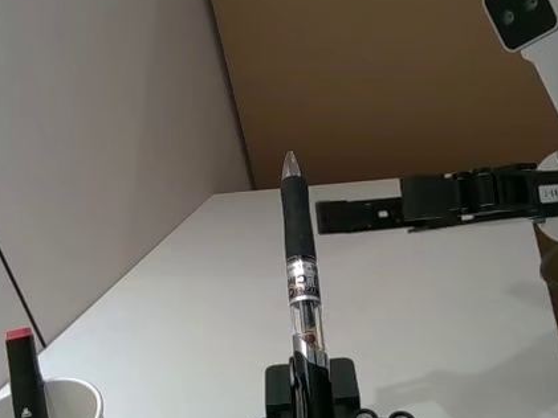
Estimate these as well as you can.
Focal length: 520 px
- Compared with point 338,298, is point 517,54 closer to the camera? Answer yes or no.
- no
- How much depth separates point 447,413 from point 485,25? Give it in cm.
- Around 33.0 centimetres deeper.
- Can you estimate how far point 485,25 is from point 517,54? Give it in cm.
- roughly 5.8 centimetres
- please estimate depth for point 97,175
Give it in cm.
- I'd estimate 63.5 centimetres.
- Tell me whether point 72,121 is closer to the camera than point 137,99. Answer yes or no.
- yes
